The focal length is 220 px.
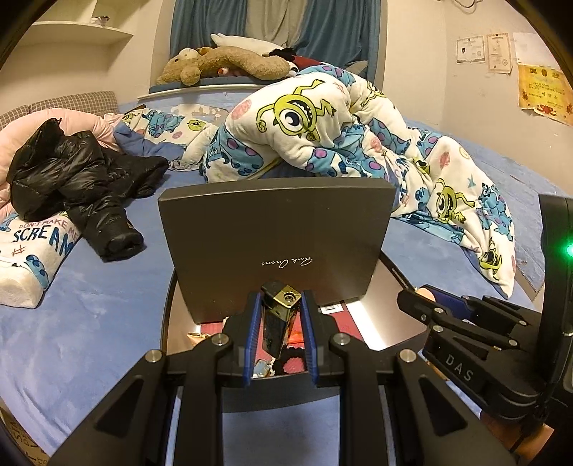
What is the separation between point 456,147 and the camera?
0.596 m

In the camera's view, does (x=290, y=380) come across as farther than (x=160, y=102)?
No

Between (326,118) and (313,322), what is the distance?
0.622m

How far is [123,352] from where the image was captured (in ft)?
0.810

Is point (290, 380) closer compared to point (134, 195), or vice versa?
point (290, 380)

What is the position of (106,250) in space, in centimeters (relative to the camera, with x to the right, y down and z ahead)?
(-40.4, 2.5, 39.3)

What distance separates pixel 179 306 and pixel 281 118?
52.1cm

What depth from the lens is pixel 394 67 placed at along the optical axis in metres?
0.872

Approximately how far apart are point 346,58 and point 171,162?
155.0 cm

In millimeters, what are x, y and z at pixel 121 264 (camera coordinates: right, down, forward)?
(-373, 57, 418)

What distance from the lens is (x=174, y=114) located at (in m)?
1.102

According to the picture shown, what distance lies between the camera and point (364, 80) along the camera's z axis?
70.4cm

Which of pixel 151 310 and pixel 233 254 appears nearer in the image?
pixel 233 254

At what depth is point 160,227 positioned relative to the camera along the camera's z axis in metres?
0.562

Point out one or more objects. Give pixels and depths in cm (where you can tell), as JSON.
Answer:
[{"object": "black jacket", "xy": [79, 172]}, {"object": "dark grey box", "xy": [276, 247], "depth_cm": 27.7}, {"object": "white pillow", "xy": [32, 258]}, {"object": "monster-print duvet", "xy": [322, 133], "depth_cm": 59.0}]

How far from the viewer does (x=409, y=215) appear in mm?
701

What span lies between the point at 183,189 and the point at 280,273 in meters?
0.169

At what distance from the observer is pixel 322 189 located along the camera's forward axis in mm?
249
